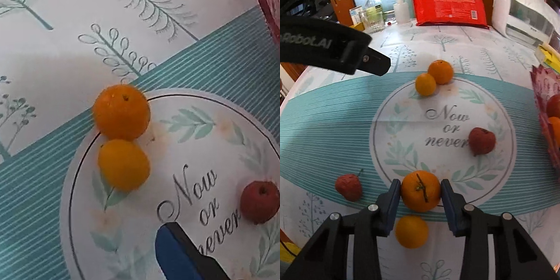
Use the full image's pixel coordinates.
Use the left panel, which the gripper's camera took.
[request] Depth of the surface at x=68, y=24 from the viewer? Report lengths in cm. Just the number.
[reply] 25.7
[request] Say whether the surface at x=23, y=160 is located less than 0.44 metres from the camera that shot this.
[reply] yes
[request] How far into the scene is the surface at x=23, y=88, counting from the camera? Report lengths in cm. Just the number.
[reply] 22.2
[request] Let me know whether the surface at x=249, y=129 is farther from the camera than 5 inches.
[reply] yes
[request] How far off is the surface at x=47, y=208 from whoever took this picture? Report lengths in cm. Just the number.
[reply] 19.0
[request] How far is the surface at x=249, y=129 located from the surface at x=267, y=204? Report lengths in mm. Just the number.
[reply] 74
